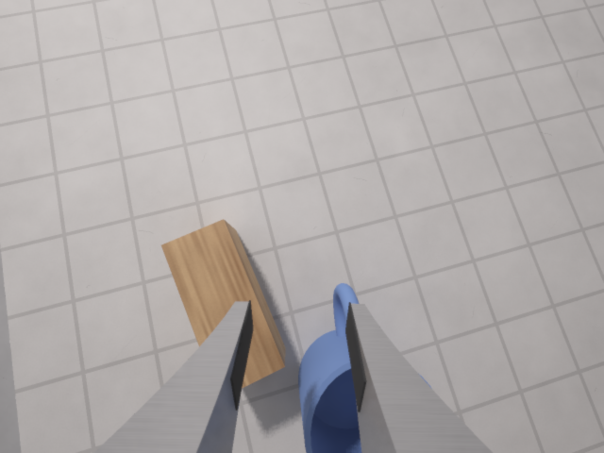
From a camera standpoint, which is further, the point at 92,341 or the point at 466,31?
the point at 466,31

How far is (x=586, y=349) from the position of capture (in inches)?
8.93

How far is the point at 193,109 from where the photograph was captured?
24.5 cm

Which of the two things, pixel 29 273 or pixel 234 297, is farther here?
pixel 29 273

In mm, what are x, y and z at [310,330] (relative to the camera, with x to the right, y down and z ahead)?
(7, 81, 218)

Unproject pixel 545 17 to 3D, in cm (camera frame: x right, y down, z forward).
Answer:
(24.3, -20.9, 28.1)

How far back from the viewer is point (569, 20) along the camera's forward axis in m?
0.28

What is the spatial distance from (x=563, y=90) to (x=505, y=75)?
58mm

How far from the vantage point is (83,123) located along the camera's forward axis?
0.24 m

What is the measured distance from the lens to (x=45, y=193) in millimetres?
225

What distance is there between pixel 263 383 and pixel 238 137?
0.650 feet

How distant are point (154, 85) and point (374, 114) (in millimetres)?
195

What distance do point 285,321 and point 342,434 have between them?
8.5 cm

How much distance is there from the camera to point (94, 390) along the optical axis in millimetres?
203

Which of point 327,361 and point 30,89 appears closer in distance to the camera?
point 327,361

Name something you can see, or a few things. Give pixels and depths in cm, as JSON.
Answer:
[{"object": "block", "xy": [217, 287], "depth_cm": 17.5}]

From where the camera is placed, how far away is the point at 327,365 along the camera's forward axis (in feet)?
0.51

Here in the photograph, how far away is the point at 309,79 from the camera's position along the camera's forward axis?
0.838 feet
